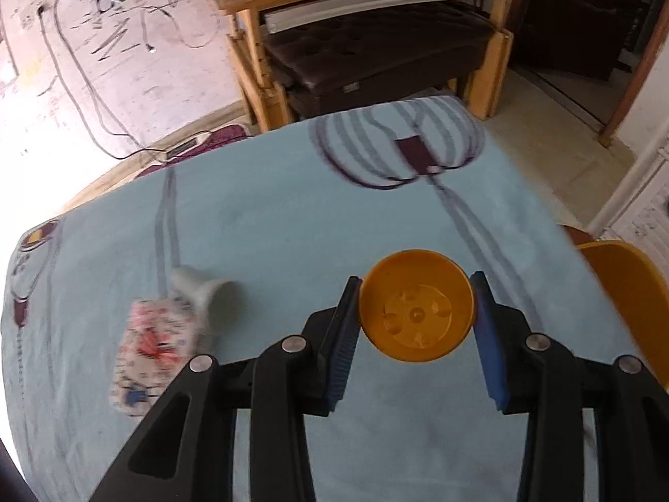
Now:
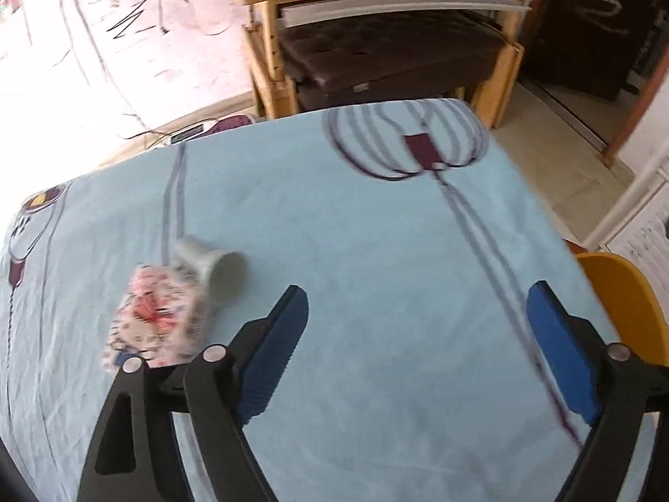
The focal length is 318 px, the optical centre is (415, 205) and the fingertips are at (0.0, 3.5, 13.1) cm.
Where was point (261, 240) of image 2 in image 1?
[256, 264]
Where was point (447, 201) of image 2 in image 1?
[445, 207]
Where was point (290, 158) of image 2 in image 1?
[279, 175]
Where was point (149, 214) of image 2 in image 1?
[143, 244]
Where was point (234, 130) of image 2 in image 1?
[222, 148]
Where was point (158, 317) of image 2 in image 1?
[161, 352]
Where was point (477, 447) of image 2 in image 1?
[494, 458]
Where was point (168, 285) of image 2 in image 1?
[167, 319]
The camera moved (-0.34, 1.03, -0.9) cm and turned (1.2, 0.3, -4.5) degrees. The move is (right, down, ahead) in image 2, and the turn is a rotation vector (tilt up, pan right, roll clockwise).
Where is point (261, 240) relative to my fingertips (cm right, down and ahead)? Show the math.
Match in image 1: (256, 264)
Lens distortion: too large to triangulate
Estimated depth ~ 18.9 cm
Right of the camera ~ -10.0 cm
Down from the camera ~ 2.2 cm
Offset = (right, down, depth) - fingertips = (-10.0, 2.2, 18.9) - (0.0, 3.5, 13.1) = (-10.0, -1.3, 5.8) cm
Between the fingers? no
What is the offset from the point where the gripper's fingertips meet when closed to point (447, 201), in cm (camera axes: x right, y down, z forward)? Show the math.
Match in image 1: (445, 207)
Lens distortion: small
With the camera's turn undone = (445, 207) rotated by (-1.2, -0.3, 4.5) degrees = (443, 216)
Disparity in y = 216 - 201 = 15 px
Pixels from centre = 216 - 205 = 11 px
Depth = (focal length * move down - pixels from centre * move ahead) / disparity = (318 * 1.03 - 11 * (-0.9)) / 15 = (327.54 - (-9.9)) / 15 = 337.44 / 15 = 22.5 cm
Right of the camera = (x - centre x) * depth / focal length = (447 - 415) * 22.5 / 318 = 2.3 cm
Down from the camera = (y - centre y) * depth / focal length = (201 - 205) * 22.5 / 318 = -0.3 cm
Offset = (right, down, depth) - fingertips = (2.3, -0.3, 22.5) - (0.0, 3.5, 13.1) = (2.3, -3.8, 9.4) cm
Between the fingers? no
